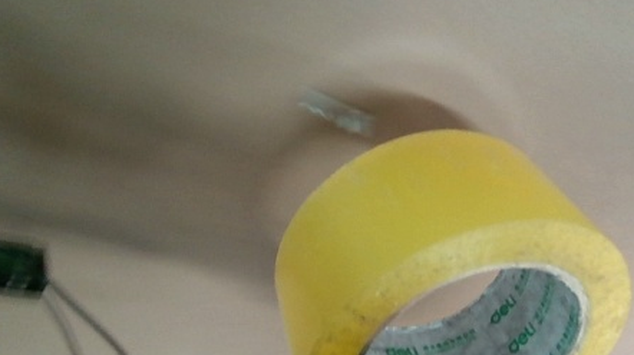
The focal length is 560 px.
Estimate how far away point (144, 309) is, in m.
0.257
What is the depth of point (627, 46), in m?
0.223
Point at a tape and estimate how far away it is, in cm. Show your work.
Position in the image: (433, 209)
Edge pixels: (286, 325), (618, 251)
Apparent span = sqrt((618 - 286)**2 + (325 - 251)**2) = 340 px
Physical span ~ 9.2 cm
Distance = focal length * physical span / apparent span = 560 * 9.2 / 340 = 15.2 cm
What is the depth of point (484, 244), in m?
0.134
